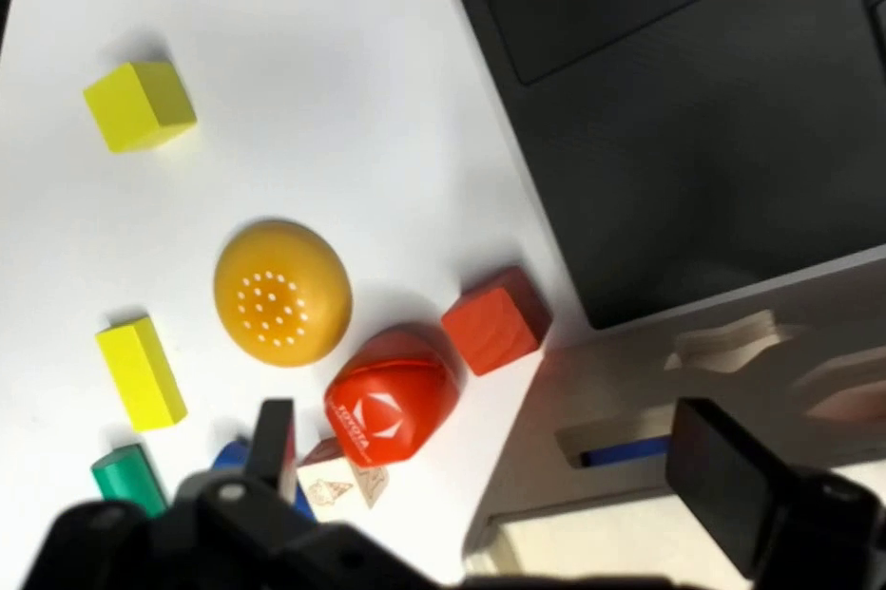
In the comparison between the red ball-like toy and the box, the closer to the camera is the box.
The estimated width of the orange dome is 6.8 cm.
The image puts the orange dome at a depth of 30.2 cm.
